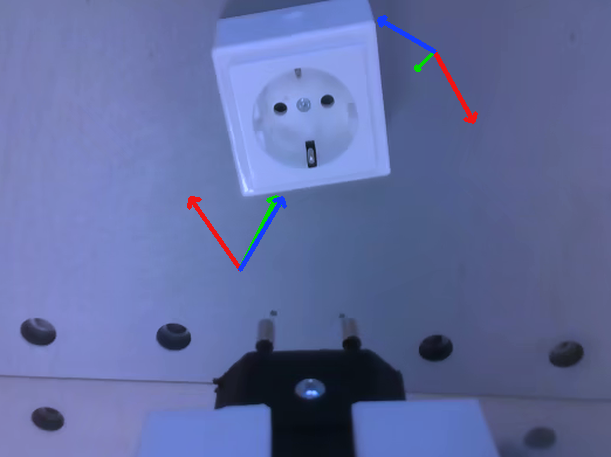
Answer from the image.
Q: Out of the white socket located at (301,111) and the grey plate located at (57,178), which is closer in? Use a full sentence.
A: In the depth comparison of the white socket located at (301,111) and the grey plate located at (57,178), the closer one is the white socket.
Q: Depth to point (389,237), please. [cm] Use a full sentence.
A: From where the picture was taken, point (389,237) is about 35.3 cm away.
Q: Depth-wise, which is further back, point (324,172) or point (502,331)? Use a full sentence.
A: Between point (324,172) and point (502,331), the object deeper in the scene is point (502,331).
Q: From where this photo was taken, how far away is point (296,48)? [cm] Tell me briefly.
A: The distance from the camera to point (296,48) is 26.0 cm.
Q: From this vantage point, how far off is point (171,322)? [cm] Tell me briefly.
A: The distance between the lens and point (171,322) is 37.3 cm.
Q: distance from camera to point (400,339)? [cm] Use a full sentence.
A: The estimated depth of point (400,339) from the camera is 38.2 cm.
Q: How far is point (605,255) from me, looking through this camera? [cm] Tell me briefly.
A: The distance from the camera to point (605,255) is 36.1 cm.
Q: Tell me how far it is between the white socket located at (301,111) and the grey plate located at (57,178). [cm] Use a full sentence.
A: The vector from the white socket located at (301,111) to the grey plate located at (57,178) has a length of 12.6 cm.
